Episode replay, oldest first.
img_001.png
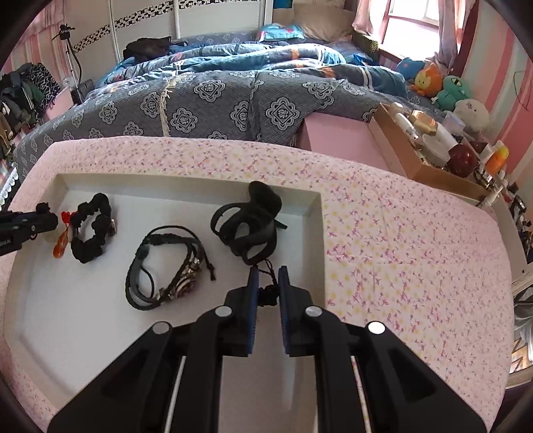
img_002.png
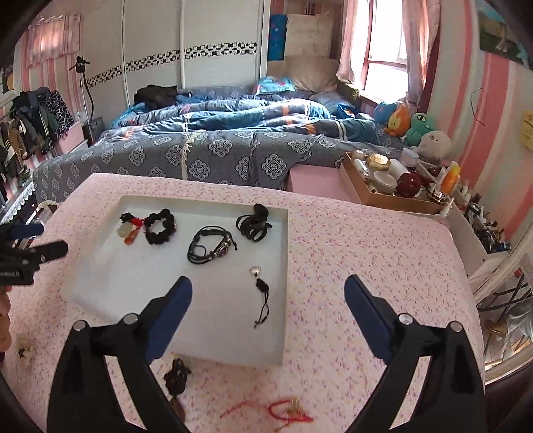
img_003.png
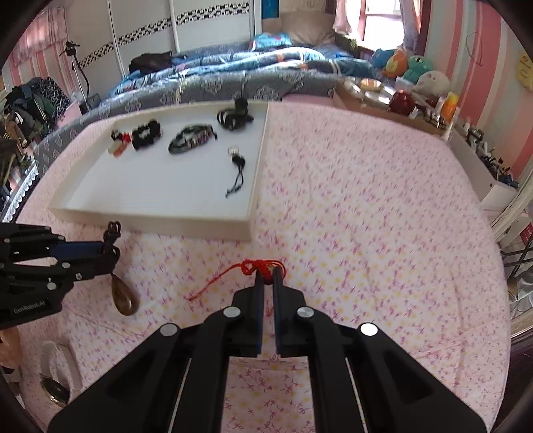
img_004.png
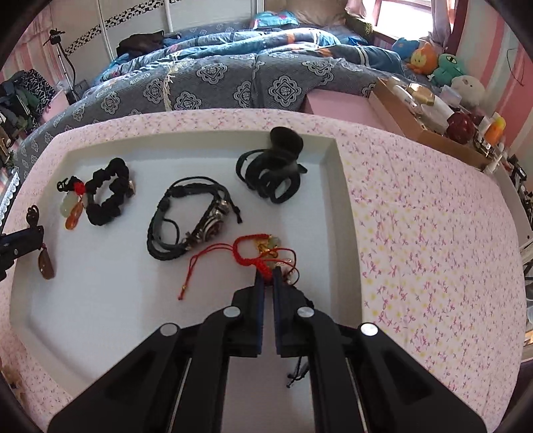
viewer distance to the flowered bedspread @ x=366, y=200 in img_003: 21.8 centimetres
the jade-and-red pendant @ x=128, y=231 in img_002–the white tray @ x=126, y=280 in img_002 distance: 9.7 centimetres
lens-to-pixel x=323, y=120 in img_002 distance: 83.3 centimetres
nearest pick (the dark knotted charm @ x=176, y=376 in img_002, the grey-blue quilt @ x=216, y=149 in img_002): The dark knotted charm
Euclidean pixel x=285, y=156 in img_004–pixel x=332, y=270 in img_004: 8.8 centimetres
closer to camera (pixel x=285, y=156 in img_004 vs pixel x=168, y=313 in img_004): Pixel x=168, y=313 in img_004
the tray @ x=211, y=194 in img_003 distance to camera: 22.0 centimetres
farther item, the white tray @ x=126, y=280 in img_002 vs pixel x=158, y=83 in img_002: Pixel x=158, y=83 in img_002
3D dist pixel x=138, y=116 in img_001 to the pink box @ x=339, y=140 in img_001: 55.1 centimetres
